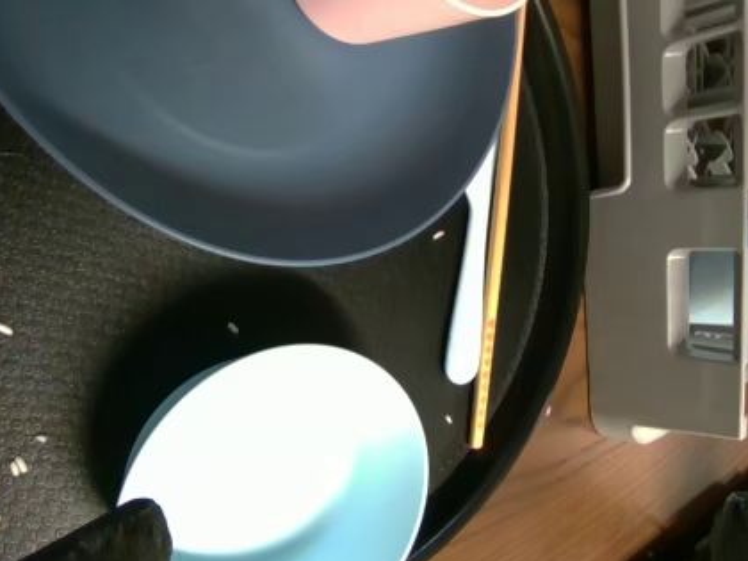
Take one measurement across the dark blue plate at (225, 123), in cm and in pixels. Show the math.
Physical size ~ 16.6 cm
Opposite edges: (16, 119), (493, 143)
Size in the image = sqrt((493 - 16)**2 + (143 - 119)**2) = 478 px
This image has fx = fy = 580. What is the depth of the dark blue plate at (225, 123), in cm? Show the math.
Distance = focal length * physical size / size in the image = 580 * 16.6 / 478 = 20.1 cm
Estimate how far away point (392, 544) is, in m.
0.24
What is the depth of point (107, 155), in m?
0.18
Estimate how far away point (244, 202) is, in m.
0.22
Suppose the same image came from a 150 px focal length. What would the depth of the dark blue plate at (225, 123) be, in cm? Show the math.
Distance = focal length * physical size / size in the image = 150 * 16.6 / 478 = 5.2 cm
